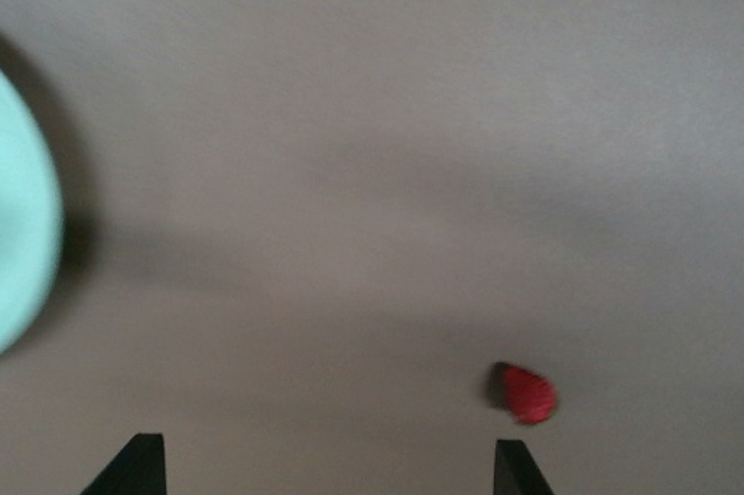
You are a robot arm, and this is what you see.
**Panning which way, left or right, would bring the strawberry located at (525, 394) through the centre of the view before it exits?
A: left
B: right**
B

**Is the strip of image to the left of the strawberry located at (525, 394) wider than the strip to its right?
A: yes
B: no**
A

